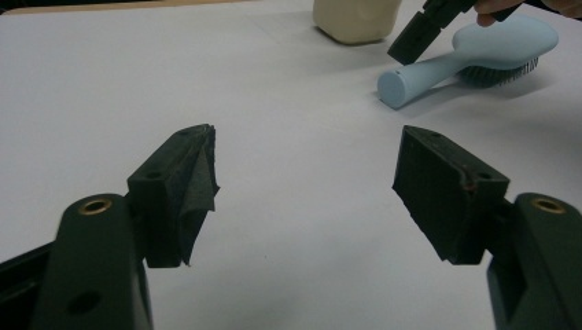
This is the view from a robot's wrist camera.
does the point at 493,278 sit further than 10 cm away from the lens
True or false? false
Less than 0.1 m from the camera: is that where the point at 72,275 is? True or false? true
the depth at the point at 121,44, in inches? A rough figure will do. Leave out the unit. 12
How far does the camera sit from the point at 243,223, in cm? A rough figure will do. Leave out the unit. 16
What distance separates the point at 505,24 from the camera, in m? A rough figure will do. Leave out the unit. 0.30
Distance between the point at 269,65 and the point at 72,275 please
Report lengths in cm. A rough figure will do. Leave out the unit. 27
